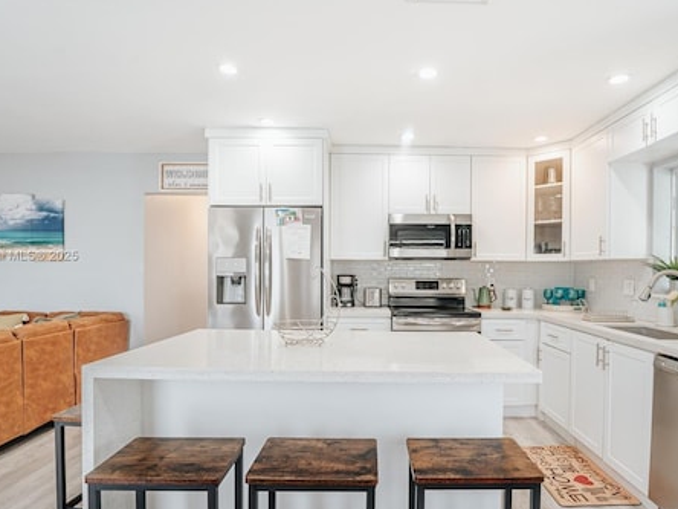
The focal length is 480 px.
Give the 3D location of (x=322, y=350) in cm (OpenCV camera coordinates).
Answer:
(-6, 41, 209)

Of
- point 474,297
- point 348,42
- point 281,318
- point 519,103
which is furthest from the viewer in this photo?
point 474,297

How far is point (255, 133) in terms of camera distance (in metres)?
4.03

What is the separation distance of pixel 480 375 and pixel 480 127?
8.77 feet

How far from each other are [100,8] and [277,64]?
0.88 meters

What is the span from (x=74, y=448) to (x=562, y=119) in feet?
13.8

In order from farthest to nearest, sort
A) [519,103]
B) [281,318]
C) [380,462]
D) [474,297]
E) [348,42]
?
1. [474,297]
2. [281,318]
3. [519,103]
4. [348,42]
5. [380,462]

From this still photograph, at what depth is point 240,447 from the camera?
5.77 feet

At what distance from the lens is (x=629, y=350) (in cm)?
257

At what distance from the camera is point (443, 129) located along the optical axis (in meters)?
3.88

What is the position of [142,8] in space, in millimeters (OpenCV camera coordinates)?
(-837, -1056, 2147)

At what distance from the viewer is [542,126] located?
3730 mm

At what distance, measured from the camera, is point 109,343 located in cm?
463

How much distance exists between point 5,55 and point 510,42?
2622mm

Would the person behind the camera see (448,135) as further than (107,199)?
No

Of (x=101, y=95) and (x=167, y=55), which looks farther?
(x=101, y=95)

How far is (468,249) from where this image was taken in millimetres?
4306

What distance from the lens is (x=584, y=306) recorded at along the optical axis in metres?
4.29

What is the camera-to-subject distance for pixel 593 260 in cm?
388

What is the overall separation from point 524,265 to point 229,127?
119 inches

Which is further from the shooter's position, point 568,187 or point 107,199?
point 107,199

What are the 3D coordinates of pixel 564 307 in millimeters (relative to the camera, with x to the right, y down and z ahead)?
(2052, 486, 4270)

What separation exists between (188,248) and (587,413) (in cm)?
401
